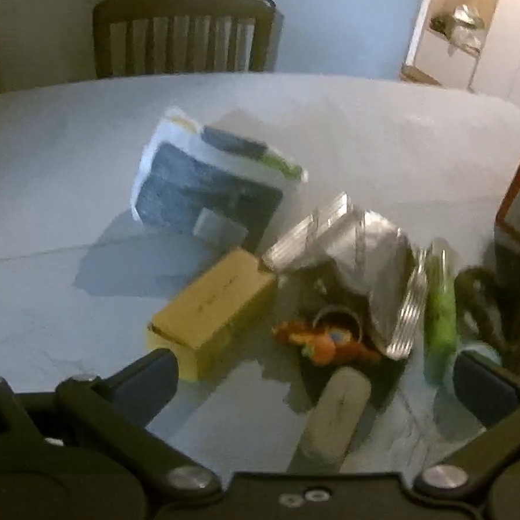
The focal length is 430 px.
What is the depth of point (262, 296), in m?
0.23
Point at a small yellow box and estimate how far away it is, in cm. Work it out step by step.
Pixel: (213, 307)
Edges: (186, 288), (235, 333)
Span in the image = sqrt((235 - 186)^2 + (333 - 288)^2) = 67 px
True span: about 3.5 cm
Depth = focal length * true span / span in the image = 430 * 3.5 / 67 = 22.5 cm
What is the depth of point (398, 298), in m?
0.25
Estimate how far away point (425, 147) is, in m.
0.47
